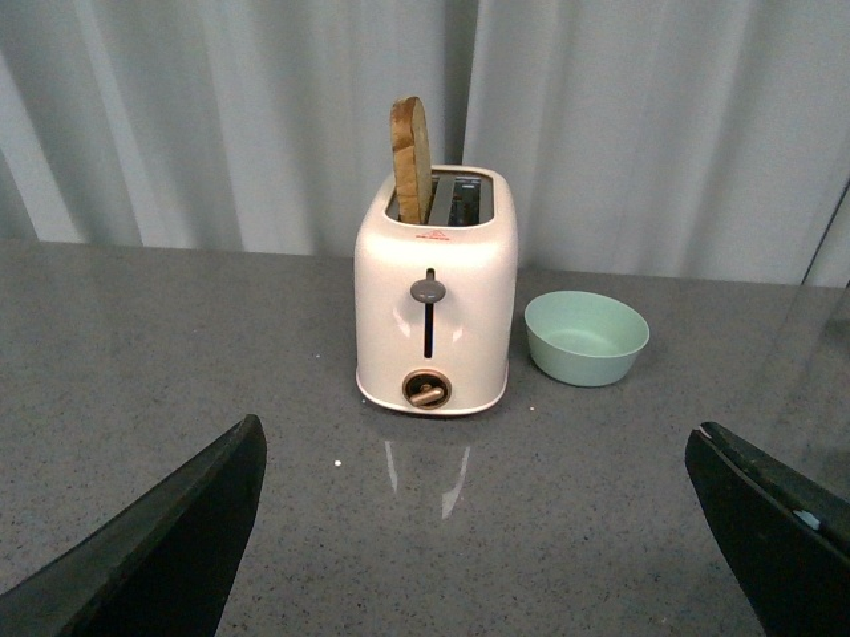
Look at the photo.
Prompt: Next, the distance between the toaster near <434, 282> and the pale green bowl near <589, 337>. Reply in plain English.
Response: The segment joining the toaster near <434, 282> and the pale green bowl near <589, 337> has a length of 0.266 meters.

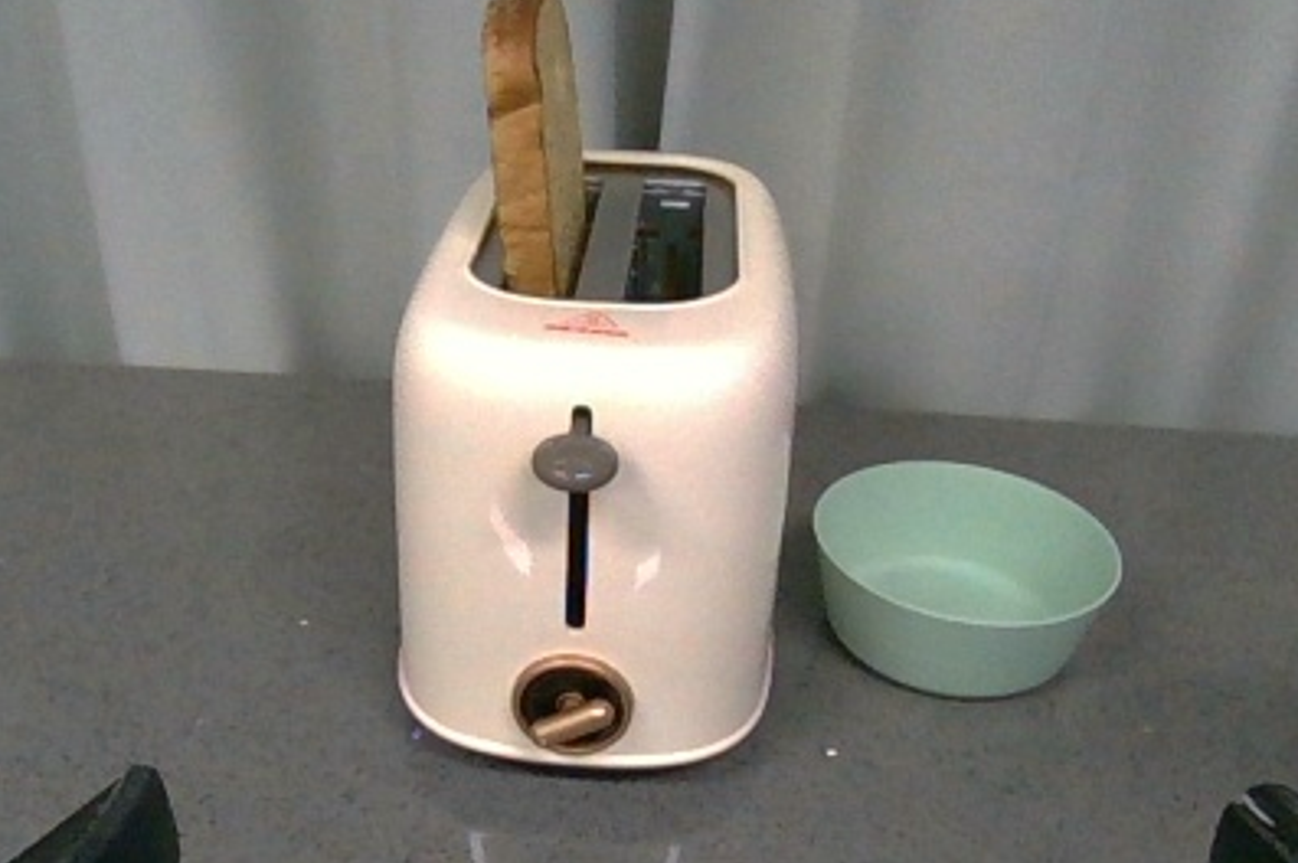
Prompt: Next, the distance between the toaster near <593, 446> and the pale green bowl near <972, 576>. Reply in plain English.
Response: The segment joining the toaster near <593, 446> and the pale green bowl near <972, 576> has a length of 0.266 meters.

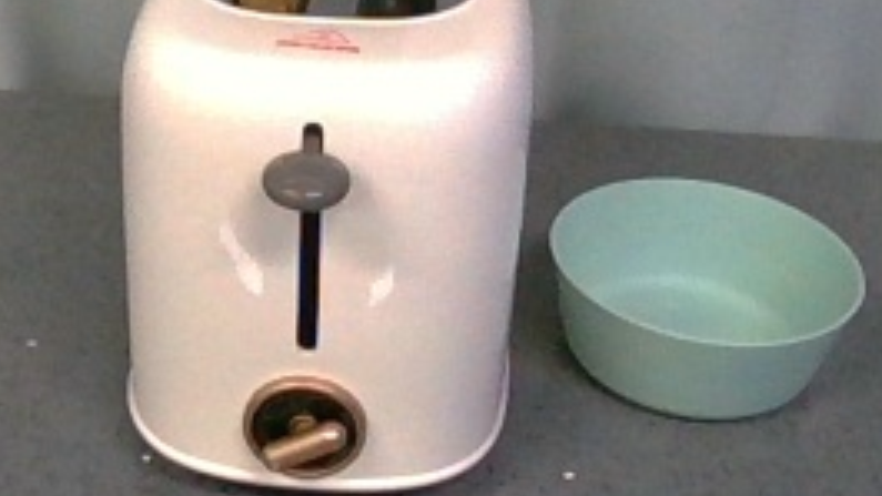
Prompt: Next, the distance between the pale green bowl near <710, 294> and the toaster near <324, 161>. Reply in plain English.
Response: The segment joining the pale green bowl near <710, 294> and the toaster near <324, 161> has a length of 0.268 meters.

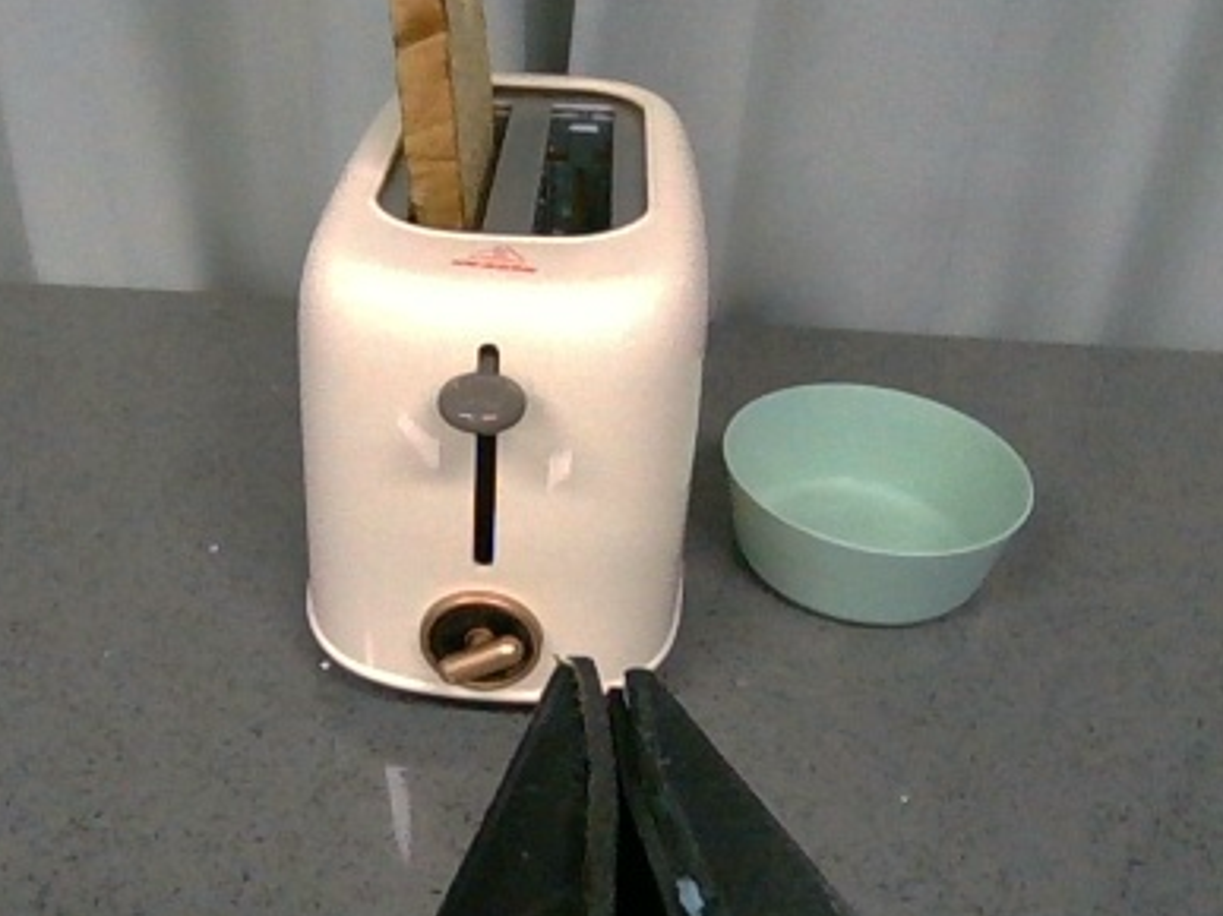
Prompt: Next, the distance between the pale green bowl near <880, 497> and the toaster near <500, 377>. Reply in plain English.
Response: The segment joining the pale green bowl near <880, 497> and the toaster near <500, 377> has a length of 0.268 meters.

